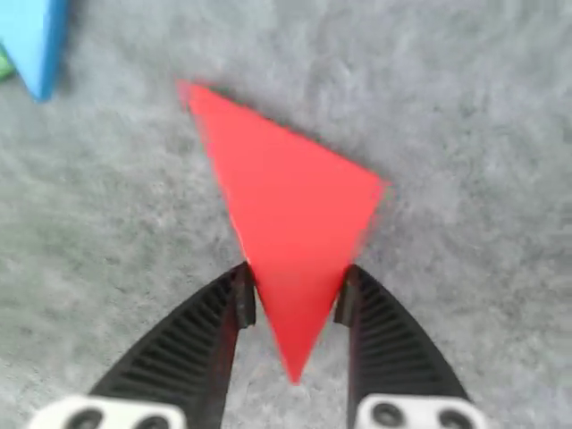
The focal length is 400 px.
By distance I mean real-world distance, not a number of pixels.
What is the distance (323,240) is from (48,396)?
0.593 feet

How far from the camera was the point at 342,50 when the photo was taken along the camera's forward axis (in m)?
0.12

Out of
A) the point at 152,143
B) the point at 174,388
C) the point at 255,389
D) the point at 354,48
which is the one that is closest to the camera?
the point at 174,388

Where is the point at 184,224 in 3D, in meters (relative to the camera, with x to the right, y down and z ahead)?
(-0.042, 0.004, 0.153)

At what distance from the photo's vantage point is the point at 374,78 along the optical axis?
0.396 feet

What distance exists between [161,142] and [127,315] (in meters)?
0.08

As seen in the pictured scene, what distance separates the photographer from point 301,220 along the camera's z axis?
127 mm

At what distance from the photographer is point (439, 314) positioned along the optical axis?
0.16 metres

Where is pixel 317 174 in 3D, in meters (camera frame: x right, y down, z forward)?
(0.007, -0.012, 0.124)

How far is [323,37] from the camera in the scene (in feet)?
0.38

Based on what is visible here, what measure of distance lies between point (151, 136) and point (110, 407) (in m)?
0.09

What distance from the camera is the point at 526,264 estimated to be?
0.15 m

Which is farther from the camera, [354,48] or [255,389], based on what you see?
[255,389]

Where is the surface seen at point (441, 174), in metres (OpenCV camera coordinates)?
(0.048, -0.013, 0.133)

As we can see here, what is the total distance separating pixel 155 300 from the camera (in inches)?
6.77

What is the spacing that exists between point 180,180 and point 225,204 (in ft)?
0.06

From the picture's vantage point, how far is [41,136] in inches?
5.57

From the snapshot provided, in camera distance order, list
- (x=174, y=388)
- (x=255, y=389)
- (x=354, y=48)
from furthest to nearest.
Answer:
1. (x=255, y=389)
2. (x=354, y=48)
3. (x=174, y=388)

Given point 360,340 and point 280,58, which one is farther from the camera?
point 280,58

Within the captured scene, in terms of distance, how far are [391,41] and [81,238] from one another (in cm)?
13.4

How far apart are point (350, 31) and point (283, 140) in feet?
0.12

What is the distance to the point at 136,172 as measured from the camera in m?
0.14

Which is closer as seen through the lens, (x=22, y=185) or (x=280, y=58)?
(x=280, y=58)
